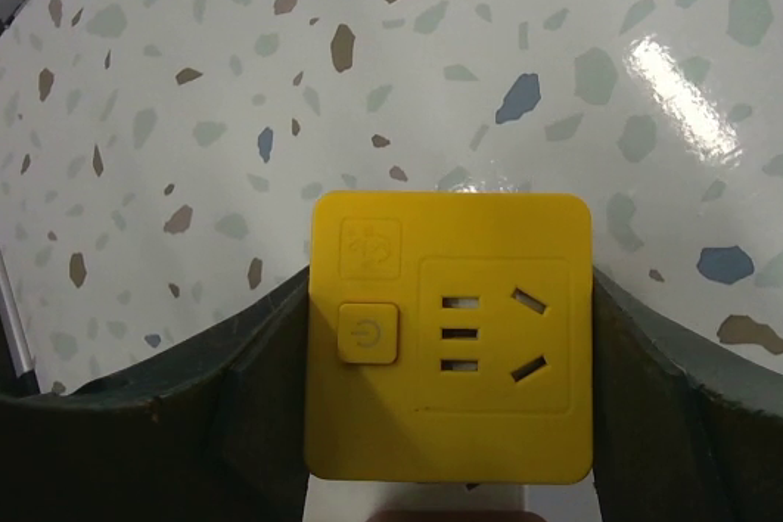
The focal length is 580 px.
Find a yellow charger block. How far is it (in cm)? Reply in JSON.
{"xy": [450, 332], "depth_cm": 11.9}
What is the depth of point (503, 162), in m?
0.21
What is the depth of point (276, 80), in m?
0.26
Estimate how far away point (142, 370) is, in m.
0.08
